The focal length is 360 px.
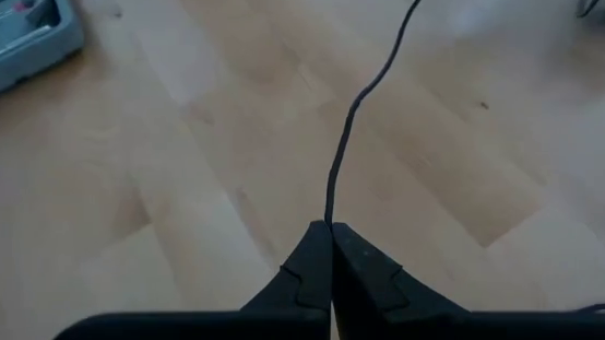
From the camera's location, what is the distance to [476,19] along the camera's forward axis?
23.0cm

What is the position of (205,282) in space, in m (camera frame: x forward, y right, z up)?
(0.169, -0.047, -0.054)

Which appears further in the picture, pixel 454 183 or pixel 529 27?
pixel 529 27

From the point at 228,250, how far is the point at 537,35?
0.221 m

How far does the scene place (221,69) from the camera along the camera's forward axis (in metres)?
0.242

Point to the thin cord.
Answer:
[329, 209]

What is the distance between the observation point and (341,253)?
8.3 centimetres

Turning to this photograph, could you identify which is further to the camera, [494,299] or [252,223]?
[252,223]

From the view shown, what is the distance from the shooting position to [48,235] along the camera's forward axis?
0.643 feet

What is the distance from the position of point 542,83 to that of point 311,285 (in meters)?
0.199

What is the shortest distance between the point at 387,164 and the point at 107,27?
0.829 feet

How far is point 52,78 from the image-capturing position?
26.5cm

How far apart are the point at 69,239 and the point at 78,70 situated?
0.462 feet

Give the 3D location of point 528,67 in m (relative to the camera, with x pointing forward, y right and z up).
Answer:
(0.204, 0.130, 0.059)

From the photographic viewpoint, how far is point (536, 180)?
0.170 m

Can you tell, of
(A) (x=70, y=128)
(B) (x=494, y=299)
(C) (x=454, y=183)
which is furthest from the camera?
(A) (x=70, y=128)

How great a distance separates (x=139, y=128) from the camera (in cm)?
22.6

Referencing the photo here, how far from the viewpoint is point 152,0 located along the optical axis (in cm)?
29.6
